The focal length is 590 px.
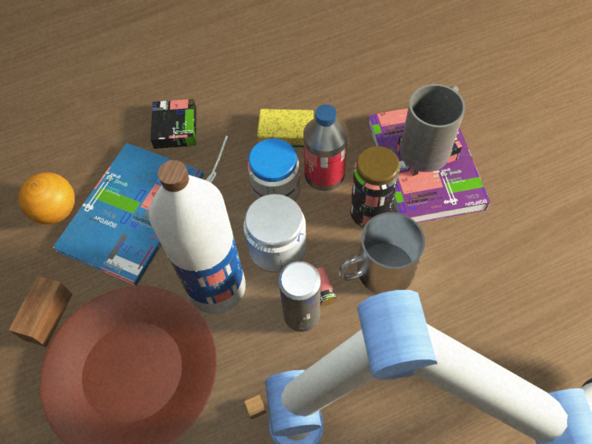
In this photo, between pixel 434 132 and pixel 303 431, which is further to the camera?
pixel 434 132

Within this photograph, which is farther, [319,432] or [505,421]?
[319,432]

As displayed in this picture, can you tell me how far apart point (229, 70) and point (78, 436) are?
26.33 inches

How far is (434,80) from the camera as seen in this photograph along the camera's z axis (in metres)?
1.072

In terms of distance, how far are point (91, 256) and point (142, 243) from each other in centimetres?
7.9

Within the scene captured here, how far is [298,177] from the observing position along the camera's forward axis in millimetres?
915

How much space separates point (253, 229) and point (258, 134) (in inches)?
8.83

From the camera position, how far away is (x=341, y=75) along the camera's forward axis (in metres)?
1.085

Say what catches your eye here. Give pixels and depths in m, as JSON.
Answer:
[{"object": "mug", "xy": [428, 138], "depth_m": 0.835}, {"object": "block", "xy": [41, 311], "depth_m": 0.831}, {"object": "bottle", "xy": [325, 149], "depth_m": 0.868}, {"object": "sponge", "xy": [283, 125], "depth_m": 0.998}]

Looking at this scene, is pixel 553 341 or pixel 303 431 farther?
pixel 553 341

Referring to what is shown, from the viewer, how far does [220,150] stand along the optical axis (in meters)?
1.012

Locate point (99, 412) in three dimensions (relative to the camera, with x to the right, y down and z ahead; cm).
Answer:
(-26.7, 25.9, 80.4)

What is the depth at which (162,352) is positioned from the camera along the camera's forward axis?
2.761ft

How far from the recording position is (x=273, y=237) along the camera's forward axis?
82.3 centimetres

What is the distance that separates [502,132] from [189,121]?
1.756 ft

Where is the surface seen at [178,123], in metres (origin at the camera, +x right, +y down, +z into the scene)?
(-0.200, -0.169, 1.009)

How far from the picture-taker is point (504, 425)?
2.571 ft

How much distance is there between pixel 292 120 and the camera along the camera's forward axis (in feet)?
3.286
